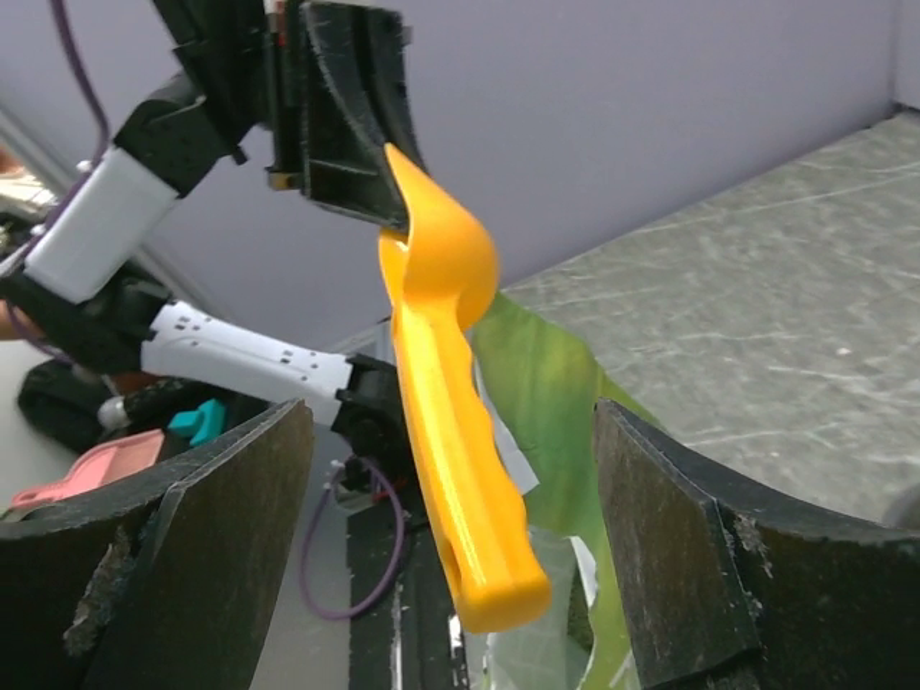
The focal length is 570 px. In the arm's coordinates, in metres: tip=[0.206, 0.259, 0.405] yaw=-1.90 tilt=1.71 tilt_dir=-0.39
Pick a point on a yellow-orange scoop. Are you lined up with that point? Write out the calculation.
Yellow-orange scoop: pixel (439, 269)
Going straight down, the gripper lands at: (471, 442)
Error right in the image ≈ -0.008 m
Error up in the image ≈ 0.074 m
Image right, in the arm's axes = (cos(yaw), sin(yaw)) = (cos(-1.90), sin(-1.90)) = (-0.323, -0.946)
Image up, in the arm's axes = (-sin(yaw), cos(yaw)) = (0.946, -0.323)
Move = error right × image right + error up × image up = -0.008 × (-0.323, -0.946) + 0.074 × (0.946, -0.323) = (0.073, -0.016) m
Target = tip + move = (0.206, 0.259) + (0.073, -0.016) = (0.279, 0.243) m
Distance to move = √(0.073² + (-0.016)²) = 0.075 m
Lined up (within 0.02 m)? 0.075 ≥ 0.02, so no
